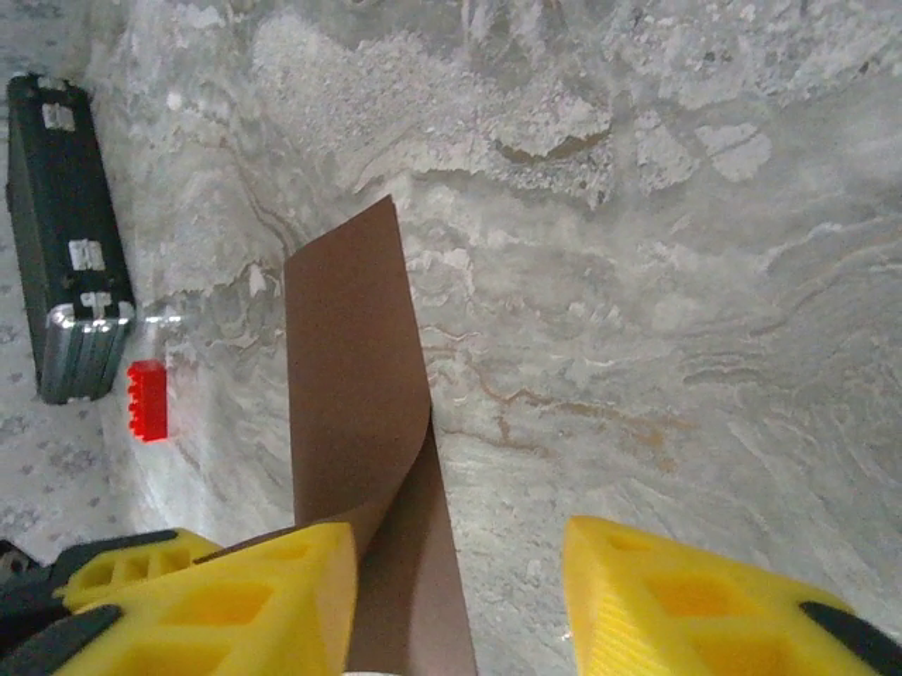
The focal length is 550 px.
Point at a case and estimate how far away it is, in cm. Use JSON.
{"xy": [64, 240], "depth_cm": 50.3}
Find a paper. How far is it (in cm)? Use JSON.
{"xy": [353, 380], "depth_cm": 23.7}
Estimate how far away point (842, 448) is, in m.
0.110
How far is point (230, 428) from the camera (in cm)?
35.9
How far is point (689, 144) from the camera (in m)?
0.127
